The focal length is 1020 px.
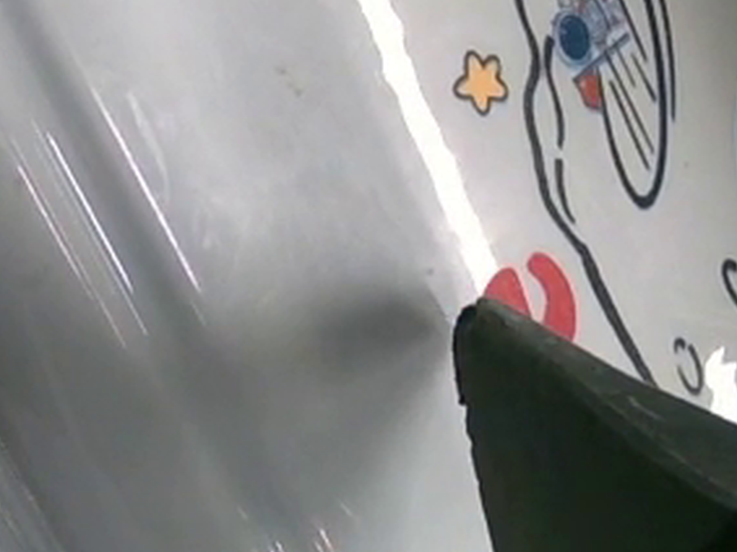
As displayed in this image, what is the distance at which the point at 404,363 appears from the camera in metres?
0.157

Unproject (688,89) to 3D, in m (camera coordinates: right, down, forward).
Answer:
(0.057, -0.034, 0.194)

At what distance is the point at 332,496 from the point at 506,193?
56mm

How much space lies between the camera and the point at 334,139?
14.9 cm

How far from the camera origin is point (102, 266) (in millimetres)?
133

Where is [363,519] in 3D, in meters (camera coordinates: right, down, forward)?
(-0.001, 0.036, 0.156)

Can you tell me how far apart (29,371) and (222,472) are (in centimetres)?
3.0

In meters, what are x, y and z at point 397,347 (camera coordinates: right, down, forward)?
(0.004, 0.010, 0.156)

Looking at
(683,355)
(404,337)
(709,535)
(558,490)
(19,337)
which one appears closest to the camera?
(709,535)

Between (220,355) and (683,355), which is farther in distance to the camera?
(683,355)

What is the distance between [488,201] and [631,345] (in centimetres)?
4.1

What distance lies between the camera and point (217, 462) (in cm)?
14.3

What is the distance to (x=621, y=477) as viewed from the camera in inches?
3.83

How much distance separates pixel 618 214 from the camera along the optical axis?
18.5 centimetres

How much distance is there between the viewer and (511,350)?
12.9cm

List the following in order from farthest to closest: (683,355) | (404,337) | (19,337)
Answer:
(683,355) → (404,337) → (19,337)

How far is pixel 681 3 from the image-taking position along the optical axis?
0.191 m

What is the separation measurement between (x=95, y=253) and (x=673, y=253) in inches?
4.28

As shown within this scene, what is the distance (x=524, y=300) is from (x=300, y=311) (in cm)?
4.4

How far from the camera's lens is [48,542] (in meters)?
0.155

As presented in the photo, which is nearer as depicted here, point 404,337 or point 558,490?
point 558,490

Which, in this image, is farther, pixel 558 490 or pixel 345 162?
pixel 345 162
